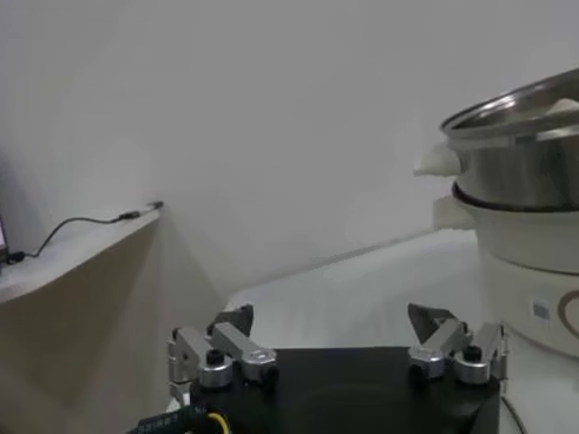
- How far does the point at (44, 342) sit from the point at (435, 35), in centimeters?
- The actual distance between the point at (435, 35) and the point at (44, 342) is close to 103.3 centimeters.
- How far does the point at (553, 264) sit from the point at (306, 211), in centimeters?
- The actual distance between the point at (306, 211) and the point at (553, 264) is close to 48.3 centimeters.
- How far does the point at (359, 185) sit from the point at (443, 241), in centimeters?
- The actual distance between the point at (443, 241) and the point at (359, 185) is close to 18.1 centimeters.
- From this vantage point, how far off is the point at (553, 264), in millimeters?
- Relative to the camera, the point at (553, 264) sits at a depth of 298 millimeters.
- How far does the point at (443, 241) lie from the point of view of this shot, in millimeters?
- Seen from the camera, the point at (443, 241) lies at a depth of 663 millimeters.
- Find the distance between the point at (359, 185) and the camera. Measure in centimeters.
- The distance between the lens and the point at (359, 185) is 71.5 centimeters.
